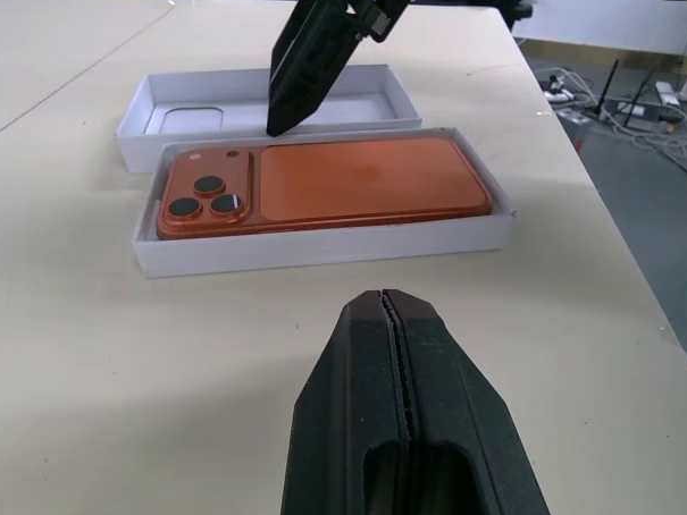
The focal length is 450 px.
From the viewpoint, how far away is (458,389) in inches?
2.55

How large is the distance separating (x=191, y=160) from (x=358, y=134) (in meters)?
0.09

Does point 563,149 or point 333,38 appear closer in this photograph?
point 333,38

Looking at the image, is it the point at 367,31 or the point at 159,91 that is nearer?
the point at 367,31

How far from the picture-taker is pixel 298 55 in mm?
231

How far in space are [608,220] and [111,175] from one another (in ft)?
0.94

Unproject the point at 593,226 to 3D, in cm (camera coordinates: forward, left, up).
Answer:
(23.9, -13.3, 1.7)

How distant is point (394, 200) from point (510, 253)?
0.06 metres

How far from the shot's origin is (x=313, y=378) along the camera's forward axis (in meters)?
0.07

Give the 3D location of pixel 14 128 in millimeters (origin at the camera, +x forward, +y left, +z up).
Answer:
(312, 232, 91)

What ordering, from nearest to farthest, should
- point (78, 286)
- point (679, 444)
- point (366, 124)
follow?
1. point (679, 444)
2. point (78, 286)
3. point (366, 124)

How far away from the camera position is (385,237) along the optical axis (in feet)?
0.68

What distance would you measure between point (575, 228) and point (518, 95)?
18.0cm

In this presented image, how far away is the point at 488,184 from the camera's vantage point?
0.23 meters

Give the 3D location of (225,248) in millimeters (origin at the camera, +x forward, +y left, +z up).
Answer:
(198, 52, 4)

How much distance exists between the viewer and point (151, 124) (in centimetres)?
31.5

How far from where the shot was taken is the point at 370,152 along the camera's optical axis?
9.75 inches

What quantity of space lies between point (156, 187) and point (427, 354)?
19.6 centimetres

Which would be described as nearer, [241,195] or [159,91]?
[241,195]

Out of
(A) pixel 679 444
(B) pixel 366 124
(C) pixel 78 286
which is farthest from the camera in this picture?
(B) pixel 366 124

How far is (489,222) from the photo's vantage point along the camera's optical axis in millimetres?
212

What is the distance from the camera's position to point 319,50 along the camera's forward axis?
8.98 inches
